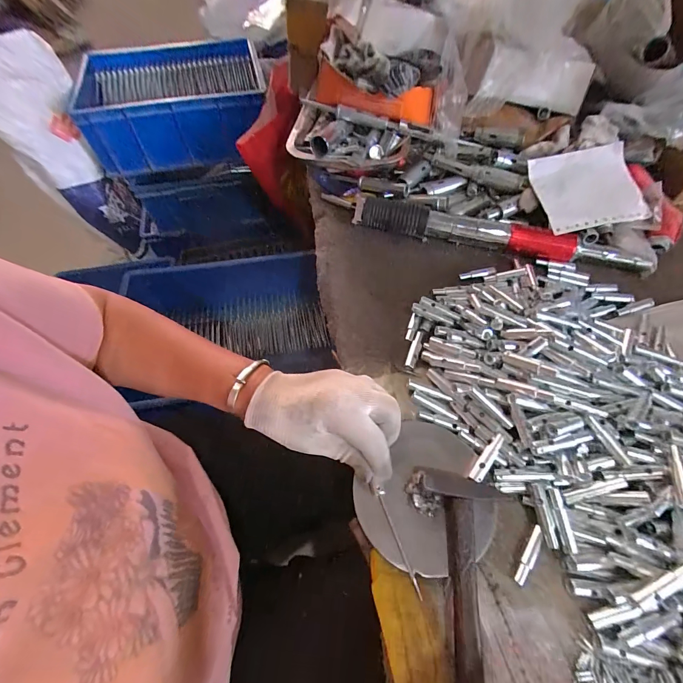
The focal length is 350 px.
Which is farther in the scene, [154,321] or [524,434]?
[154,321]

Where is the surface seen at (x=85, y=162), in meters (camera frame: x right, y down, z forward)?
(-0.612, -0.428, 0.839)

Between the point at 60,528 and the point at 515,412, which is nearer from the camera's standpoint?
the point at 60,528

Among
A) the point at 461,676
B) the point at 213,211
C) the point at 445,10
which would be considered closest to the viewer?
the point at 461,676

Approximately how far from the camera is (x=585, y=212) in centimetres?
47.3

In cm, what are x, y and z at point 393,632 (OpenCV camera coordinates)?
(4.0, 22.5, 27.0)

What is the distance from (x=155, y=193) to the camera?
2.788ft

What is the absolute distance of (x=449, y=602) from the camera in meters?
0.28

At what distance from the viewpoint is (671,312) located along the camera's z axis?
1.486 feet

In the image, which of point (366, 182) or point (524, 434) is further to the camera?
point (366, 182)

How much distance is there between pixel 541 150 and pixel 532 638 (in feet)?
1.95

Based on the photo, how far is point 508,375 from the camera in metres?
0.35

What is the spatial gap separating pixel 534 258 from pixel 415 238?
0.17 meters

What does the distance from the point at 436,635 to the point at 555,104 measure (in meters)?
0.66

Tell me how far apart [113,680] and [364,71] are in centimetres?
66.1

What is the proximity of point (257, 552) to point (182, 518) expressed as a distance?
254 millimetres

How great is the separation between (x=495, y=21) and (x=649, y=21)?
0.805 feet

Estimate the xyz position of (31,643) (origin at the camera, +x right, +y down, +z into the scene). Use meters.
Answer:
(-0.155, 0.151, 0.176)

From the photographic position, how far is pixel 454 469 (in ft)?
1.07

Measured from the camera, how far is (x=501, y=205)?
1.666 feet

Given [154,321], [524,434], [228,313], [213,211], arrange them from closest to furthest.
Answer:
[524,434] → [154,321] → [228,313] → [213,211]

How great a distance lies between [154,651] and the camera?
0.720 feet

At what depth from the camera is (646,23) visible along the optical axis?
0.52 metres
